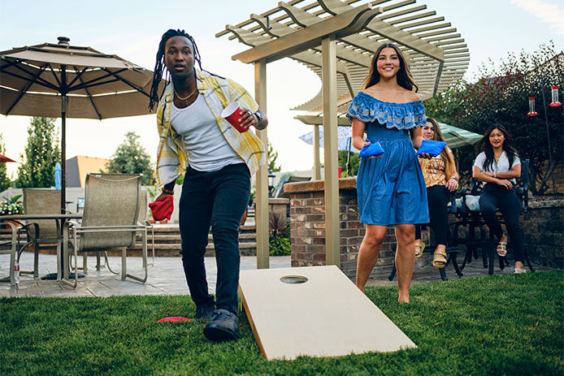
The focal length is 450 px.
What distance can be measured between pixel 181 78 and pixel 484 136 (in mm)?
3868

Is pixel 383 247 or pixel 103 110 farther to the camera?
pixel 103 110

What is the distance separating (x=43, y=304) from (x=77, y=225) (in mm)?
1332

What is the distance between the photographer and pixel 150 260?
302 inches

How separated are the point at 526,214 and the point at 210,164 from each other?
509cm

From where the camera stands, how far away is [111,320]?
2812mm

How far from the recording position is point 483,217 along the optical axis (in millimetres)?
5031

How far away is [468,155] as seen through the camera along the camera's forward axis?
34.1ft

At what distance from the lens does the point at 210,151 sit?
2.52 m

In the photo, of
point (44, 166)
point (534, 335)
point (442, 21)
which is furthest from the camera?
point (44, 166)

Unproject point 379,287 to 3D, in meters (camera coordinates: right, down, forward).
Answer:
(0.84, 0.86, 3.85)

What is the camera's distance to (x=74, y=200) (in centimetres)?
2352

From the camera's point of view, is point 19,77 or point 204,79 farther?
point 19,77

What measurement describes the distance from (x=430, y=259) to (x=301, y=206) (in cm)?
208

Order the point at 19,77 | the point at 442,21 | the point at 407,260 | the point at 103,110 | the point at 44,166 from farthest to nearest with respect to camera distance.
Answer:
the point at 44,166 > the point at 103,110 > the point at 19,77 > the point at 442,21 > the point at 407,260

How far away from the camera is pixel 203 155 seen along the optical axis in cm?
255

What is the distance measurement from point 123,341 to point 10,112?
490 centimetres

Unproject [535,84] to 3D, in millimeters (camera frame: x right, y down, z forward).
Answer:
(5625, -2304, 9930)

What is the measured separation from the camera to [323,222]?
4977mm

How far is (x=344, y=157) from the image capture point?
50.3 feet

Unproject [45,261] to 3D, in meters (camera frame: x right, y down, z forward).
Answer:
(-4.09, 1.27, 7.77)

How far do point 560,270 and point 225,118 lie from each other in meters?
4.36

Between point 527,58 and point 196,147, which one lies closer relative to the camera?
point 196,147
